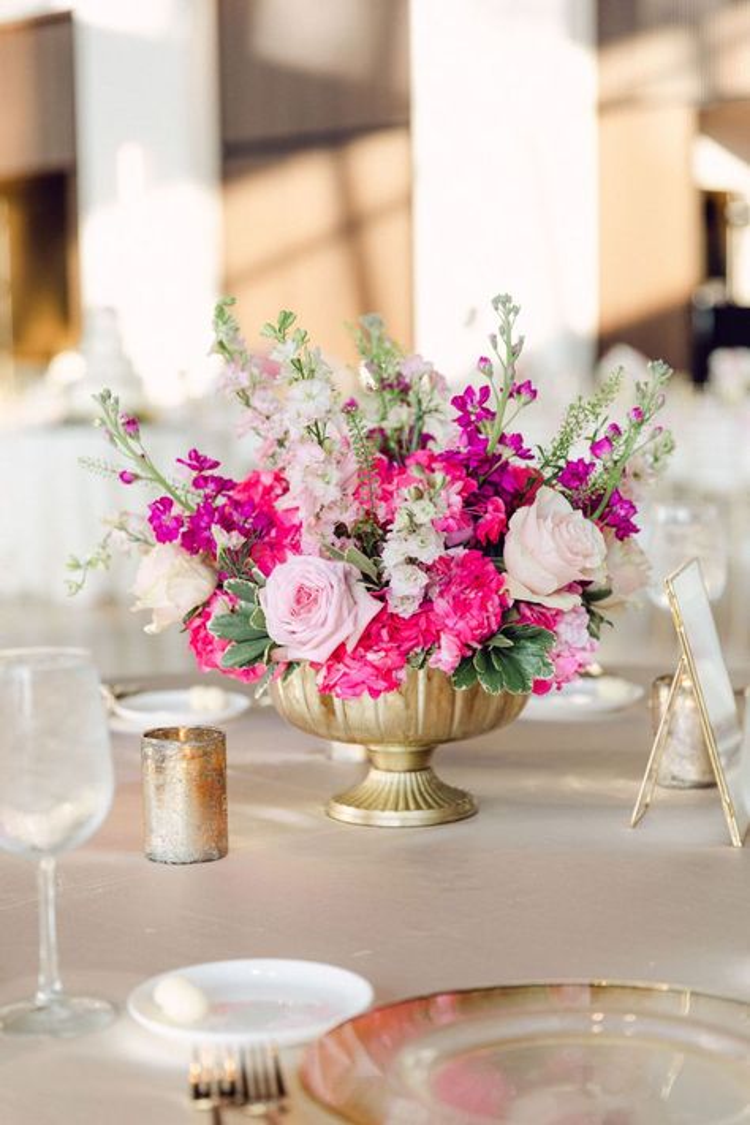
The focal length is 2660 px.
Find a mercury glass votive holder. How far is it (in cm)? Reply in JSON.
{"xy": [184, 795], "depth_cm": 199.7}
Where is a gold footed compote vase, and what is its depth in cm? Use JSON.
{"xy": [397, 741], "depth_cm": 207.9}
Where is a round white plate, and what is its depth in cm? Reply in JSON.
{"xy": [258, 1000], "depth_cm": 169.2}
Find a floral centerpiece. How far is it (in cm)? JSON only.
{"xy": [390, 524], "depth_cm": 202.1}
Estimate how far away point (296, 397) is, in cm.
199.9
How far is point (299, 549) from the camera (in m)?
2.035
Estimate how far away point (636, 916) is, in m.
1.849
